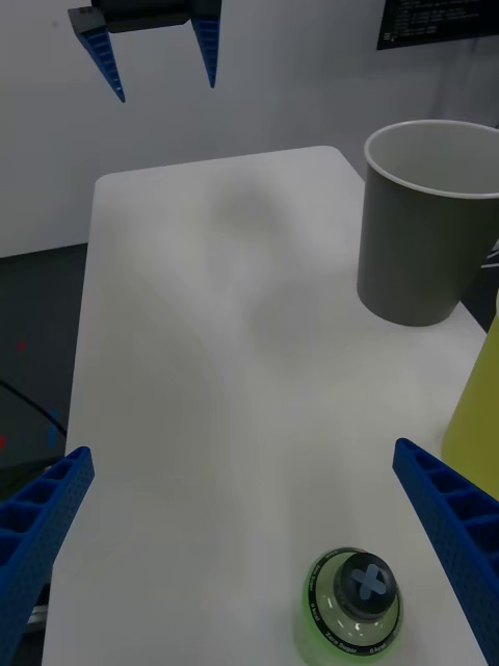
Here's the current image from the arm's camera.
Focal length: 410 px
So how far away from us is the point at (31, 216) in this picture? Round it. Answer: Its depth is about 1.8 m.
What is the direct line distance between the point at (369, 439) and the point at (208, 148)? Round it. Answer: The distance is about 1.6 m.
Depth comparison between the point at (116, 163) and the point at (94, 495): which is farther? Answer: The farther one is the point at (116, 163).
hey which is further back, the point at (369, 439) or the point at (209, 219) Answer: The point at (209, 219), by depth.
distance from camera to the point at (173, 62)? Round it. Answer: Roughly 1.5 m.
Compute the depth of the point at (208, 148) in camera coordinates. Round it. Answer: Roughly 1.8 m from the viewpoint.
